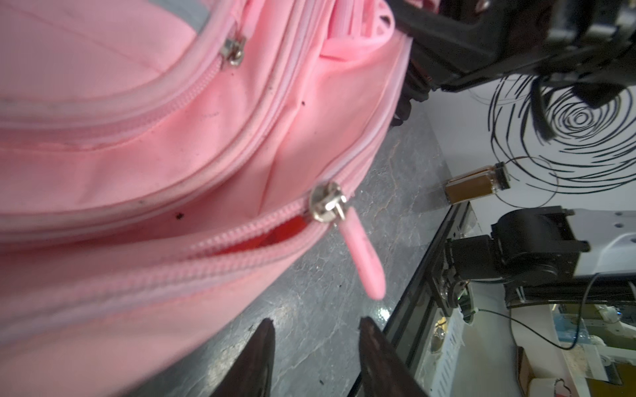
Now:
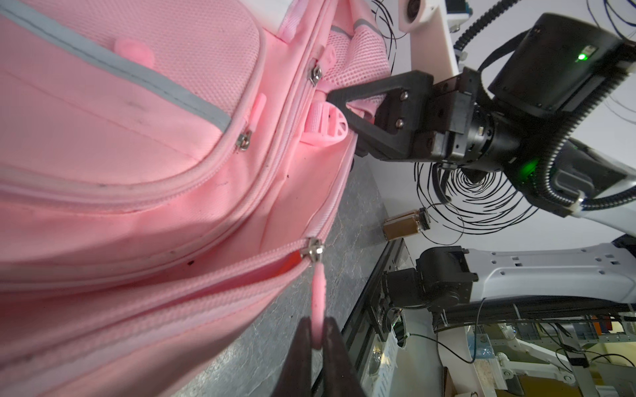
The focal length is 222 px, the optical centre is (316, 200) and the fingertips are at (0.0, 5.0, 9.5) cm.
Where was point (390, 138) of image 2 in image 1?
[466, 31]
